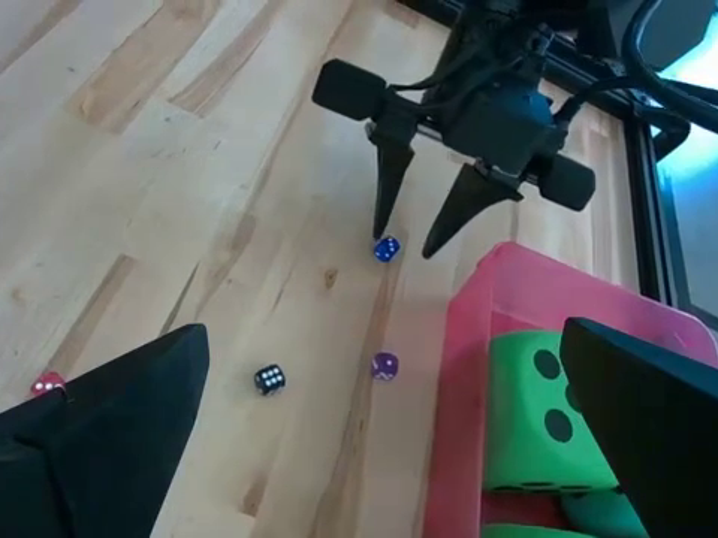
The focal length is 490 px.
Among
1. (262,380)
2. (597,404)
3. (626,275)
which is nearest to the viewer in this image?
(597,404)

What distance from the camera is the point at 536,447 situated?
0.795 feet

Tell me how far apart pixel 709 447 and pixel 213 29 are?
451mm

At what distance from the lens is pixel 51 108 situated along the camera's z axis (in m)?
0.322

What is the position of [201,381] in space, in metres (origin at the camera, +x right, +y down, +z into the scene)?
(-0.034, 0.024, 0.103)

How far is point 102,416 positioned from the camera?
68mm

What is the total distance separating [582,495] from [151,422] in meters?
0.295

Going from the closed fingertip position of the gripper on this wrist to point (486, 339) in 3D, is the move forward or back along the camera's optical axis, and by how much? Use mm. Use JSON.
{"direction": "forward", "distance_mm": 173}

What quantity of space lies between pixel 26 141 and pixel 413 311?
0.278m

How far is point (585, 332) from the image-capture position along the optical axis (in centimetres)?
10.0

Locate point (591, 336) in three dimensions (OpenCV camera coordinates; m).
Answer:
(0.046, 0.014, 0.098)

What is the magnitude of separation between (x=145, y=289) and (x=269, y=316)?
0.248 ft

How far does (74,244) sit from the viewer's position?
28.5cm

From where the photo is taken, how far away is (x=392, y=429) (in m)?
0.302

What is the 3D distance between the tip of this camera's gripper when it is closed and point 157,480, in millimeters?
54

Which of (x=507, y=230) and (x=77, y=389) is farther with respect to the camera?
(x=507, y=230)

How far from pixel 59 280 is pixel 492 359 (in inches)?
9.78

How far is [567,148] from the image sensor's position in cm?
52.1

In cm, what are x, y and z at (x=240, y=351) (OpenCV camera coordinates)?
(-7.1, 5.0, 29.1)

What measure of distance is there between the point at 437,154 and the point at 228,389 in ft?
0.909

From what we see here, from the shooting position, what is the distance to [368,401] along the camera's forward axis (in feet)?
1.001

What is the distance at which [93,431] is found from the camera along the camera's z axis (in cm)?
6.6

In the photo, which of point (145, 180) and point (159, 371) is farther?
point (145, 180)

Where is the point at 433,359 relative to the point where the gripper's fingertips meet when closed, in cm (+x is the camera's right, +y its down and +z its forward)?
(4.2, 4.4, 22.7)

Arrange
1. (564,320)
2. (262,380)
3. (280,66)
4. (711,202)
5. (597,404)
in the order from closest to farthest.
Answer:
(597,404), (262,380), (564,320), (280,66), (711,202)

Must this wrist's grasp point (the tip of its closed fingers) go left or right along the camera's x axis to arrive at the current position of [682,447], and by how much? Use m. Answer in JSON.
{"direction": "right", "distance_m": 0.042}

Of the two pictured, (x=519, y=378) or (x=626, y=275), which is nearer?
(x=519, y=378)
